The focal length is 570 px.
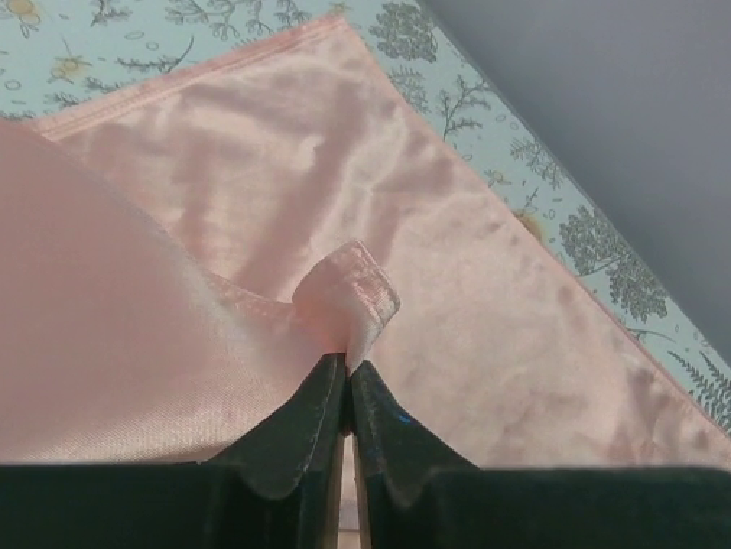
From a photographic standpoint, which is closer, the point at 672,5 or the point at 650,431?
the point at 650,431

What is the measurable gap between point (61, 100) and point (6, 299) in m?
0.117

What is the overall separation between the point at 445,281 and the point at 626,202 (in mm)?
179

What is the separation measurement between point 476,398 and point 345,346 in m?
0.158

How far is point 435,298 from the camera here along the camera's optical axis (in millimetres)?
310

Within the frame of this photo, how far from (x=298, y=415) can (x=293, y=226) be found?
0.676 feet

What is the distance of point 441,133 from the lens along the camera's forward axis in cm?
38.0

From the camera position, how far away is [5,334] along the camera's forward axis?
0.723 ft

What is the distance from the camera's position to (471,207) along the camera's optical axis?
0.353m

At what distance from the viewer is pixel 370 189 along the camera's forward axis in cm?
33.0

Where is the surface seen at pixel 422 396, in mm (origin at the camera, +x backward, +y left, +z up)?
(-278, -28, -60)

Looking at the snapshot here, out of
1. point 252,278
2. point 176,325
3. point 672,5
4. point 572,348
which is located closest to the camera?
point 176,325

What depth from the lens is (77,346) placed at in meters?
0.227

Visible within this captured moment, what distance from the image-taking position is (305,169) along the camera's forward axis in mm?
320

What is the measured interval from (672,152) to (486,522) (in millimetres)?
421

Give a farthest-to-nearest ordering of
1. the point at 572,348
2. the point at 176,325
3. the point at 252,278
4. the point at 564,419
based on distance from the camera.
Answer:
the point at 572,348
the point at 564,419
the point at 252,278
the point at 176,325

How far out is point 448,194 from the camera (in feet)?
1.153

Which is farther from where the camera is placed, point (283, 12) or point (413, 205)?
point (283, 12)

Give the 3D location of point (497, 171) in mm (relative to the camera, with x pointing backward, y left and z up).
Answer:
(-383, -88, 68)

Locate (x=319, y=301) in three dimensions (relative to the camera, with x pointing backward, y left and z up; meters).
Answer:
(-0.158, 0.013, -0.008)

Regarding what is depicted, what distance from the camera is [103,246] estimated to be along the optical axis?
0.252m

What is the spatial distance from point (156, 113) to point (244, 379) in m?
0.156

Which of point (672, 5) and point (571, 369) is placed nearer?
point (571, 369)
